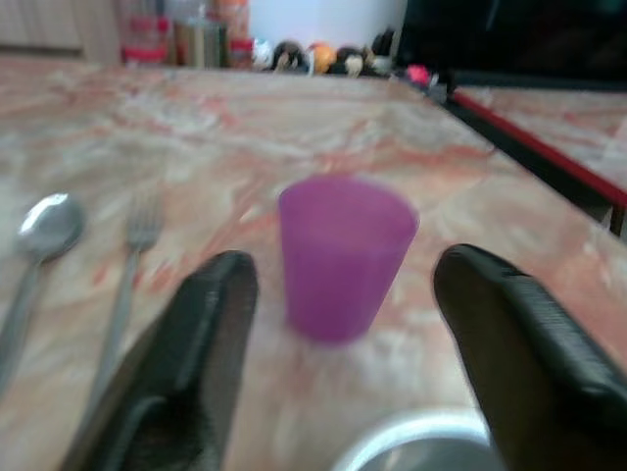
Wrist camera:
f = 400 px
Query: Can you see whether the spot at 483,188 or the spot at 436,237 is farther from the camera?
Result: spot at 483,188
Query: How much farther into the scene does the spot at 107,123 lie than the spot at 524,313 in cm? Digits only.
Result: 41.4
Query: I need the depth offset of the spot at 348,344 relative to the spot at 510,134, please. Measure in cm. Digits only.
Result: -44.5
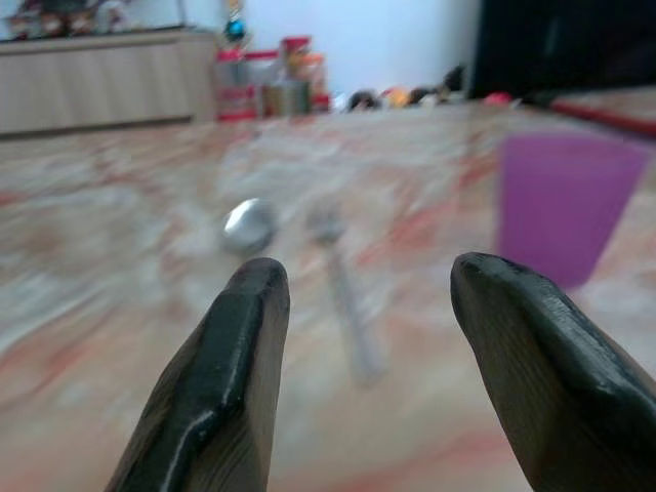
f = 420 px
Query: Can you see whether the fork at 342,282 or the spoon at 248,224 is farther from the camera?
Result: spoon
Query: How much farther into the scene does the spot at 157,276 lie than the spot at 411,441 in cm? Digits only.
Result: 12.3
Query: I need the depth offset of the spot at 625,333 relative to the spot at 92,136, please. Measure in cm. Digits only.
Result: -52.3
